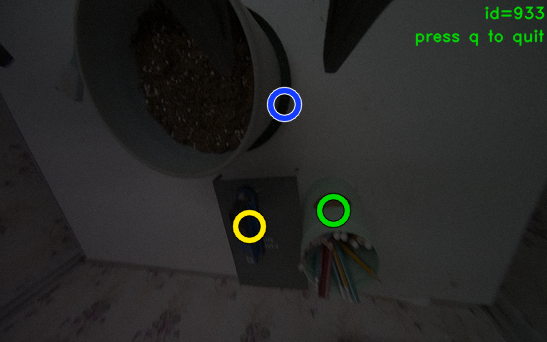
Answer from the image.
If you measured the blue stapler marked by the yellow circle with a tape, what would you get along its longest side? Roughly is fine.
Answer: Approximately 149 mm
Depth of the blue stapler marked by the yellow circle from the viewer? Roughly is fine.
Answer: Approximately 361 mm
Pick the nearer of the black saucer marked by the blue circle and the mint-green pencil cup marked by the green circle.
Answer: The mint-green pencil cup
